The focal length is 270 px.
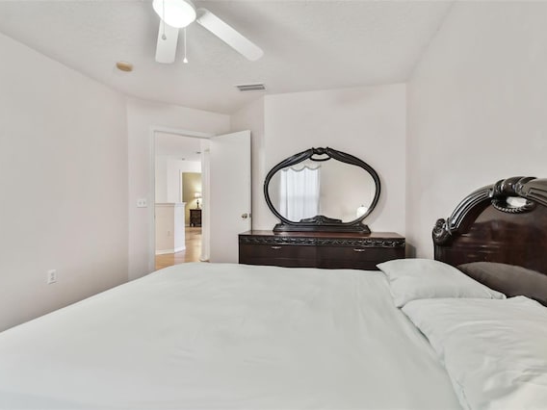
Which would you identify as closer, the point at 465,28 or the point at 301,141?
the point at 465,28

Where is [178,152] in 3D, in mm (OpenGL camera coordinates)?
(-2427, 1351, -6961)

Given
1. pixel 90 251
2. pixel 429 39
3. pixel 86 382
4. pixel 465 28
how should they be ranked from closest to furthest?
pixel 86 382 → pixel 465 28 → pixel 429 39 → pixel 90 251

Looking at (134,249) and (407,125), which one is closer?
(407,125)

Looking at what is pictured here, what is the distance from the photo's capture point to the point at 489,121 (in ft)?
4.29

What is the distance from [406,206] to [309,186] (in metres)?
1.08

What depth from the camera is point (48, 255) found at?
2.39 m

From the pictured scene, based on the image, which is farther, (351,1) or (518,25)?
(351,1)

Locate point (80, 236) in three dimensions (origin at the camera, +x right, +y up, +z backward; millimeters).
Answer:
(-1876, -305, -2671)

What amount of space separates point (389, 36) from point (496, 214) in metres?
1.59

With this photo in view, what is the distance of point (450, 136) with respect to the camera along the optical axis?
1.76 metres

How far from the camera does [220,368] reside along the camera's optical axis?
0.76m

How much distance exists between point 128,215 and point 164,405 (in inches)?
120

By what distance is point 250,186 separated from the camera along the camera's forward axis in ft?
11.1

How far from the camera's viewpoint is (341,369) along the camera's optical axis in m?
0.74

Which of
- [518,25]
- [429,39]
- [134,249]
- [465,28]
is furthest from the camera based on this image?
[134,249]

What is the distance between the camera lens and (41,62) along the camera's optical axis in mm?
2315

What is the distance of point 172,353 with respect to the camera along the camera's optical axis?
83 cm

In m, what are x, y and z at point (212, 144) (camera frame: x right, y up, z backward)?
(-0.83, 0.82, -3.69)

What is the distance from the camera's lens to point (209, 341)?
903 millimetres

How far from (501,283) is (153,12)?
8.10ft

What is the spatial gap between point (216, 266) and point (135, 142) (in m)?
2.23

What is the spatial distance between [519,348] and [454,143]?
1.46 m
